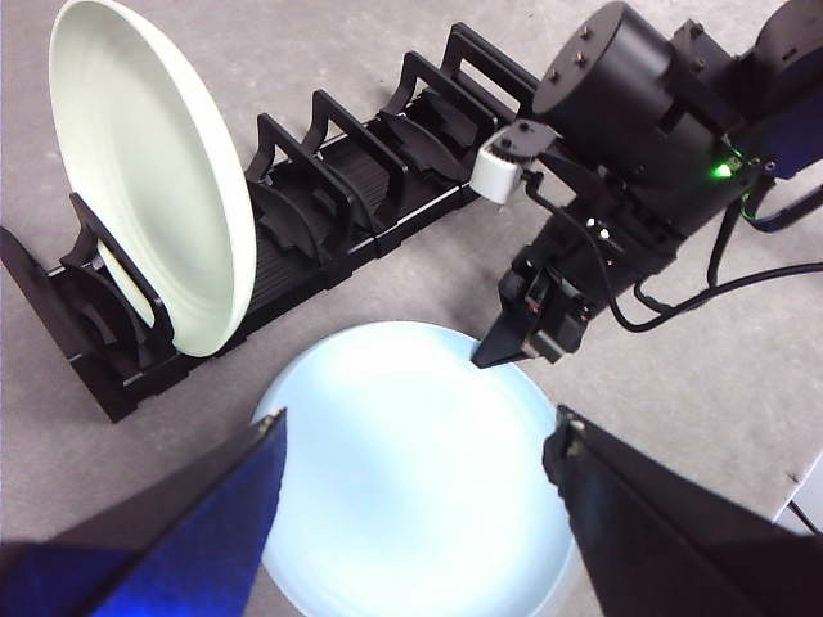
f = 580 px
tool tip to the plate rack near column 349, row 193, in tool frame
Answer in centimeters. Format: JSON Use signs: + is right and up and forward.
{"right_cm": -4.9, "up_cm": 0.7, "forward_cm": 28.1}

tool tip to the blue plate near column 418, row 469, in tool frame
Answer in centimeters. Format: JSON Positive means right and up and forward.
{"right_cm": -0.2, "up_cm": -15.2, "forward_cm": 19.4}

